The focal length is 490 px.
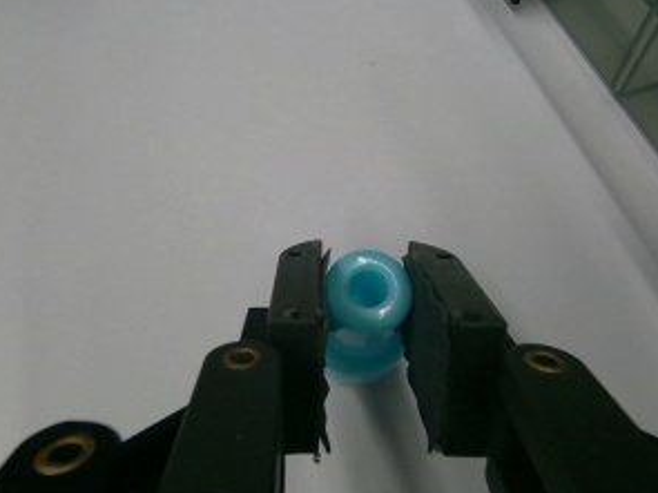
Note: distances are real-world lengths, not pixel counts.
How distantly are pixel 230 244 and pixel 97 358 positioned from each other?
0.05m

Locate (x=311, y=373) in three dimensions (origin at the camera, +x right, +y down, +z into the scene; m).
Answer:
(-0.003, 0.019, 0.073)

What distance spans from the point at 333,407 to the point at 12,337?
0.10 meters

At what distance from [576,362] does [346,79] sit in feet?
0.42

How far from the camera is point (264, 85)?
6.73 inches

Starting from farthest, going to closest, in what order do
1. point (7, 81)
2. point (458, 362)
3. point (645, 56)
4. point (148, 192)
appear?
1. point (7, 81)
2. point (148, 192)
3. point (645, 56)
4. point (458, 362)

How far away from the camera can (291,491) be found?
11.4 cm

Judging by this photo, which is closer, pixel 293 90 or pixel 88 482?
pixel 88 482

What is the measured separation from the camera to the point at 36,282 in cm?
14.8

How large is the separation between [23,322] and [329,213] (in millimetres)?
97

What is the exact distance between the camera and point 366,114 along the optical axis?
159 millimetres

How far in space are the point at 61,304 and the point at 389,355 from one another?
0.10m

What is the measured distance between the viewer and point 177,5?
0.644ft

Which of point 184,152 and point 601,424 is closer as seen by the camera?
point 601,424

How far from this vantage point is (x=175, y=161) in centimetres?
16.1

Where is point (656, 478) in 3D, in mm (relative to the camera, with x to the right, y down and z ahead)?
(32, 23, 48)

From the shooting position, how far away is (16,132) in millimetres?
176

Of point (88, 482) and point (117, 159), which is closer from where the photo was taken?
point (88, 482)

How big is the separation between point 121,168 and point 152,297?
51 millimetres

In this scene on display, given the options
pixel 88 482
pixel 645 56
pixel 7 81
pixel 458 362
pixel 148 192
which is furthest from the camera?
pixel 7 81

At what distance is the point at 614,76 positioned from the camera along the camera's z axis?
0.482 feet

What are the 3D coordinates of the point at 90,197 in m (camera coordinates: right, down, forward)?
(-0.080, -0.016, 0.159)

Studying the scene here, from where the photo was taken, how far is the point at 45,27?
201mm
